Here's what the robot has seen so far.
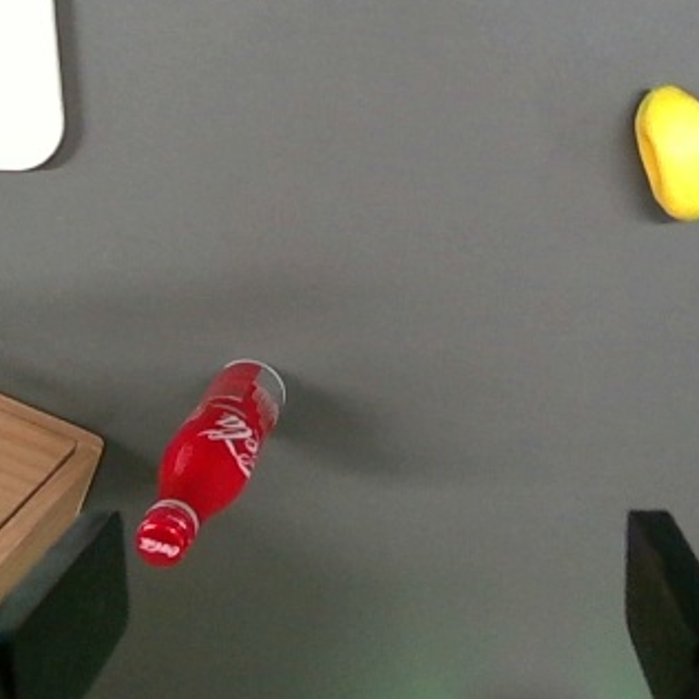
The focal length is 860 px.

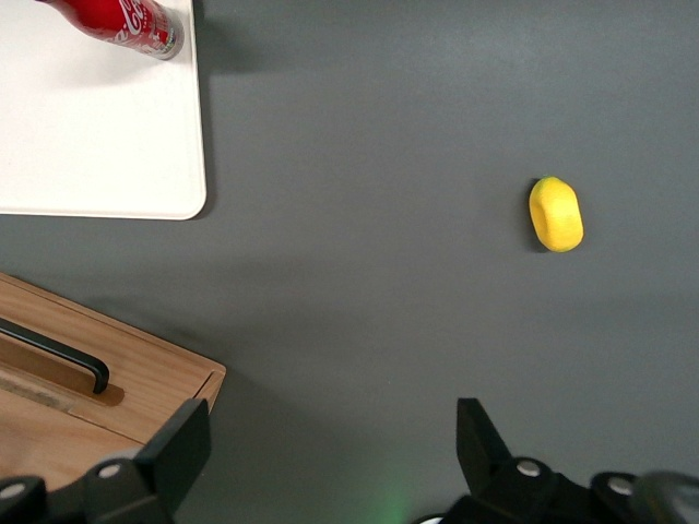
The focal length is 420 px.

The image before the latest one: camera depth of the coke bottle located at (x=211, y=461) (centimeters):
49.3
